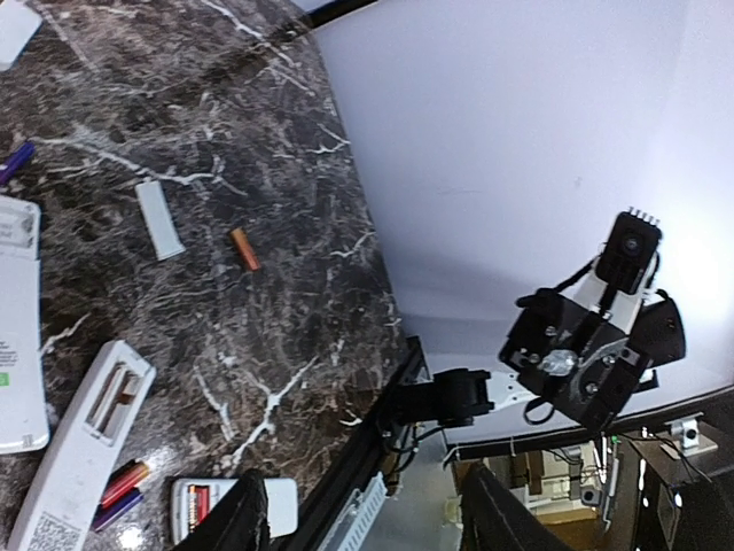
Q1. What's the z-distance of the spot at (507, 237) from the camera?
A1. About 711 millimetres

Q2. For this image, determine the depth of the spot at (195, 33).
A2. About 351 millimetres

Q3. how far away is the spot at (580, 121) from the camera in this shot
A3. About 616 millimetres

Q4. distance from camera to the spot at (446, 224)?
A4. About 747 millimetres

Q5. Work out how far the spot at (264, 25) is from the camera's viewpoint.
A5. About 497 millimetres

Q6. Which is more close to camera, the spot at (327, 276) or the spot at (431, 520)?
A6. The spot at (327, 276)

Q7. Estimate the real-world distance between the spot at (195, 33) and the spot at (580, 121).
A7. About 653 millimetres

